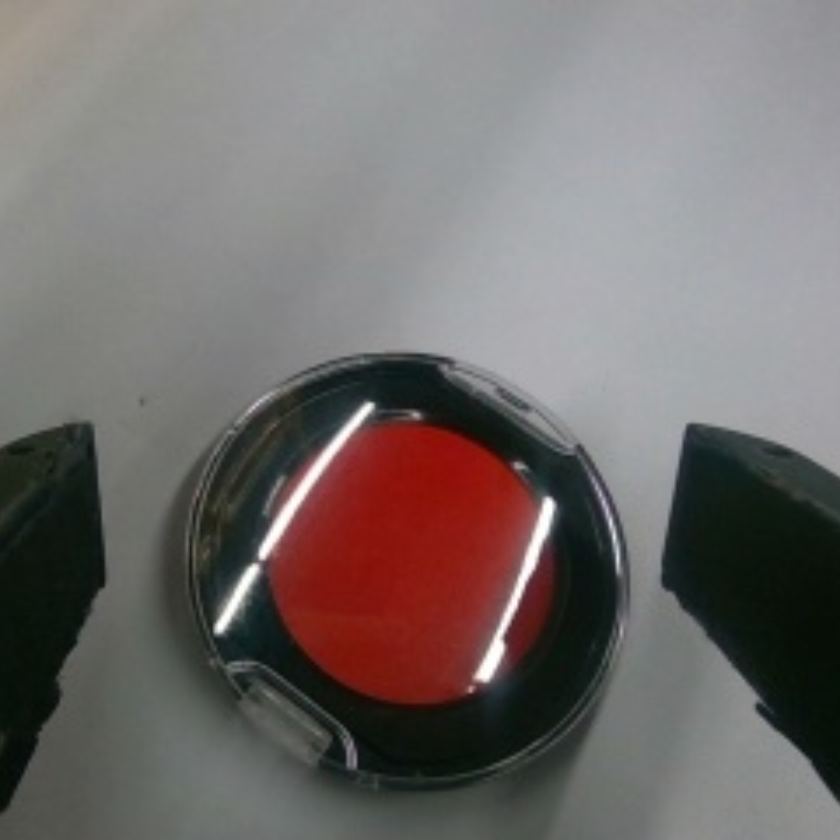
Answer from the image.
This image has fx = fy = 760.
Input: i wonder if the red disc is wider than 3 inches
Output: No
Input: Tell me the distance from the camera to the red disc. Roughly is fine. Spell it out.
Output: Four inches
